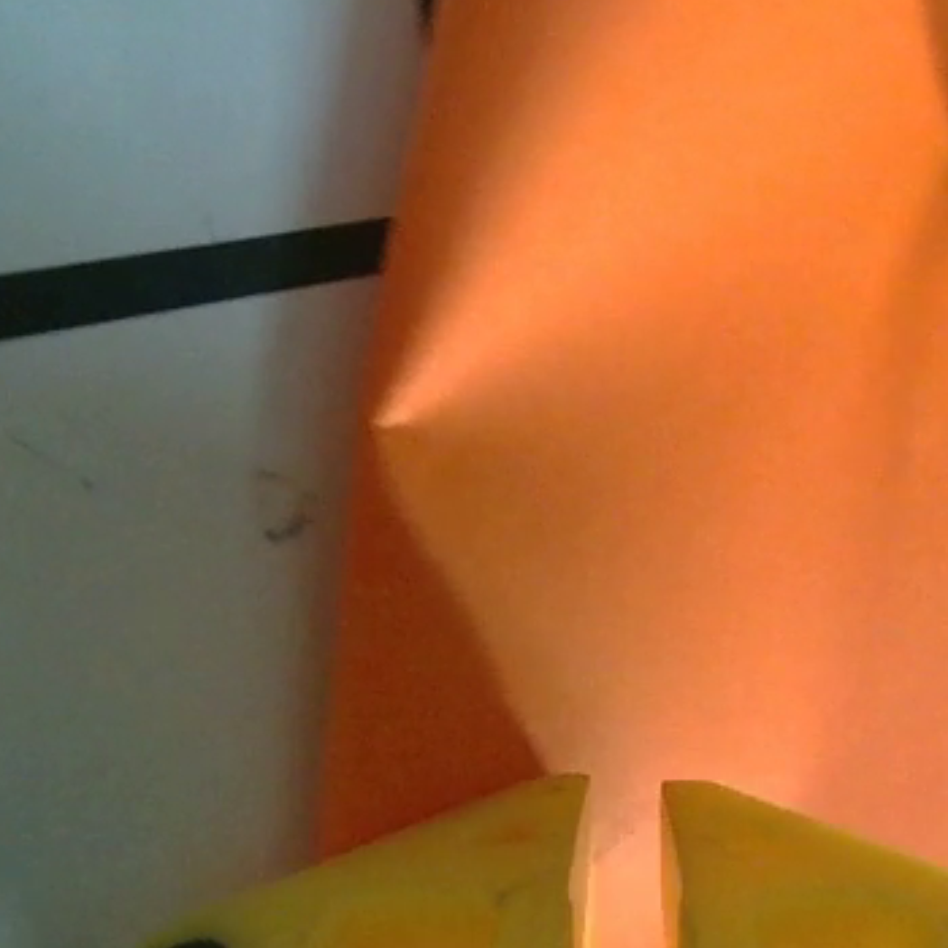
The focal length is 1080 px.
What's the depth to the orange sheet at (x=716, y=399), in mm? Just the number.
99
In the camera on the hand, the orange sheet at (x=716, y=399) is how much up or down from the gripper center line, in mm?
up 31
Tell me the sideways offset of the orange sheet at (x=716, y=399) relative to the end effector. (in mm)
right 9
